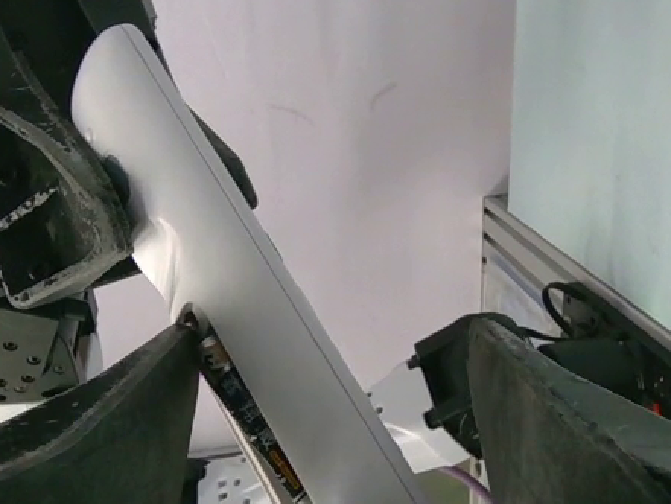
Euclidean distance the surface at (416, 274) to the surface at (292, 443) (mm): 650
Euclidean distance the surface at (659, 285) to the surface at (659, 270) (mm): 10
Euclidean distance the surface at (254, 250) to the surface at (437, 136) (mm): 602
depth difference (the surface at (437, 136) farther than the surface at (254, 250)) (mm): 576
